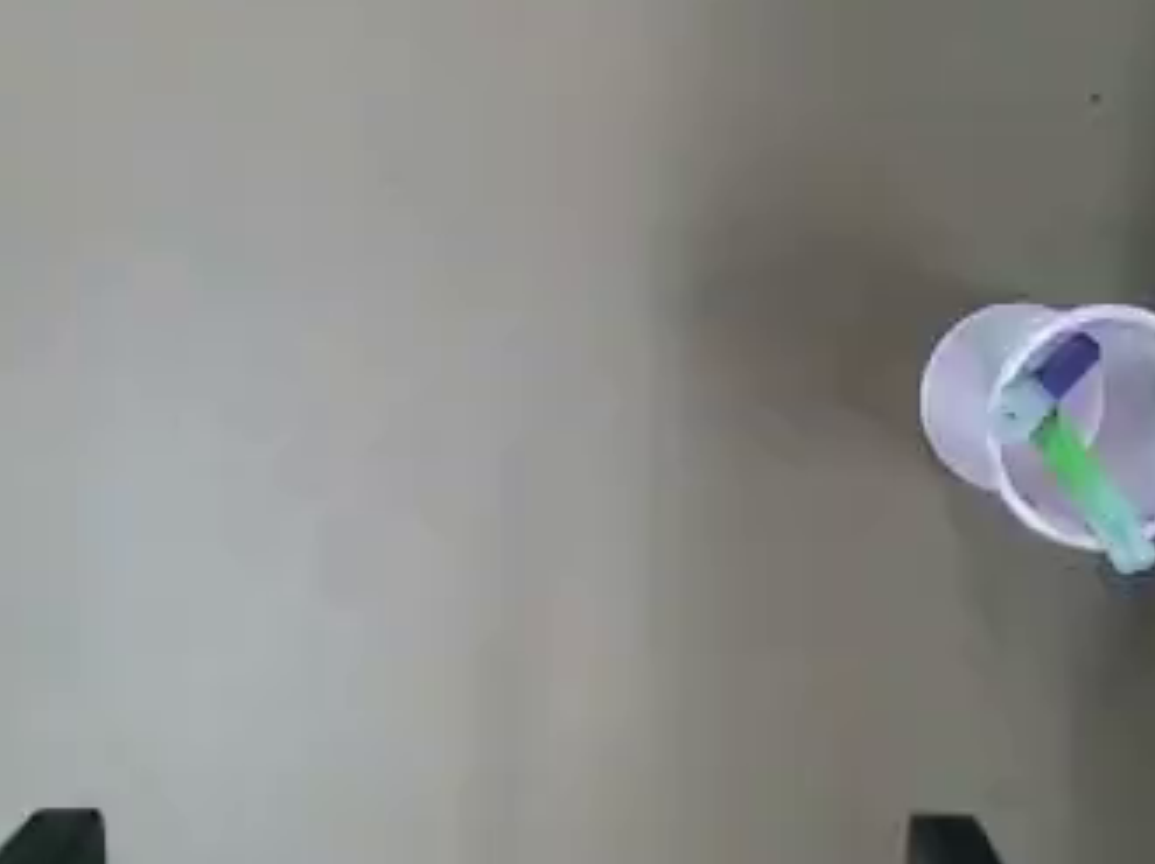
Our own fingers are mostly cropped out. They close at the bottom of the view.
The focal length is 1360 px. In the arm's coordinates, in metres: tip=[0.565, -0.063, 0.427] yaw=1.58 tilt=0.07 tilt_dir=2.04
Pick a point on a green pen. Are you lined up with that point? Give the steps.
Green pen: pixel (1090, 491)
Going straight down, the gripper lands at: (522, 416)
Error right in the image ≈ 0.208 m
Error up in the image ≈ -0.018 m
Image right, in the arm's axes = (cos(yaw), sin(yaw)) = (cos(1.58), sin(1.58)) = (-0.009, 1.000)
Image up, in the arm's axes = (-sin(yaw), cos(yaw)) = (-1.000, -0.009)
Move = error right × image right + error up × image up = 0.208 × (-0.009, 1.000) + (-0.018) × (-1.000, -0.009) = (0.016, 0.208) m
New position = tip + move = (0.565, -0.063) + (0.016, 0.208) = (0.581, 0.145) m
Length of the move = √(0.016² + 0.208²) = 0.209 m
Lined up (within 0.02 m)? 0.209 ≥ 0.02, so no
